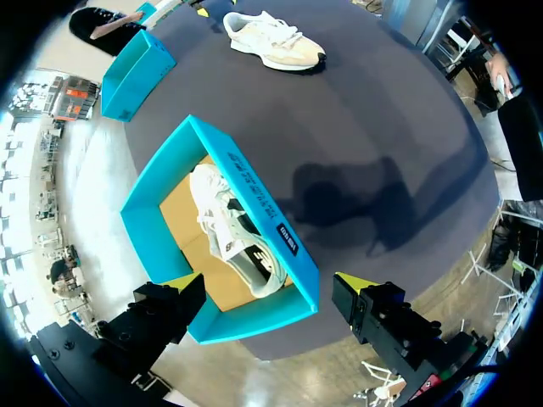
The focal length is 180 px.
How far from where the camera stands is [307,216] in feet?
1.175

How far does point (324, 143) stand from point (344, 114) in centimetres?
8.5

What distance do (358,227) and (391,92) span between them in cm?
32.8

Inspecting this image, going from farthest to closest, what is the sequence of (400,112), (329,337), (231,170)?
(329,337)
(400,112)
(231,170)

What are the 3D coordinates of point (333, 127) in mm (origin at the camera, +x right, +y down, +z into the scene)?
(132, -166, 327)

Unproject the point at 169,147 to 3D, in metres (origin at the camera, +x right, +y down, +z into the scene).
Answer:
(-0.184, -0.112, 0.278)

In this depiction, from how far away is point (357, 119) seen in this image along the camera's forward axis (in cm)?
31.2

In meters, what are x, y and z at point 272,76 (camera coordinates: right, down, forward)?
(0.007, -0.313, 0.345)

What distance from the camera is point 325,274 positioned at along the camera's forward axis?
35.9 centimetres

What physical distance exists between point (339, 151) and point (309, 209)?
0.445ft

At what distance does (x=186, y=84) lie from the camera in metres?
0.406

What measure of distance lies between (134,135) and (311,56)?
62.0 cm

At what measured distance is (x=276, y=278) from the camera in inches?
10.78

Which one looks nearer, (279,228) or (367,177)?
(279,228)

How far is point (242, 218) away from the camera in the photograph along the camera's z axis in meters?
0.305

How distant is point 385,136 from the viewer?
30.0 centimetres

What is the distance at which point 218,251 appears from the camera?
28.4cm

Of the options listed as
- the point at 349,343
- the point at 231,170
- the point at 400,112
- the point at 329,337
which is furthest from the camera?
the point at 349,343

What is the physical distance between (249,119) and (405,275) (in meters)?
0.511

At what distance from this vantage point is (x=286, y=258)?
244 millimetres

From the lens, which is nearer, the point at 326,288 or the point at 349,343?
the point at 326,288

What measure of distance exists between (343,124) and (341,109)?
35 mm

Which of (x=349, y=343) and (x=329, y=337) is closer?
(x=329, y=337)
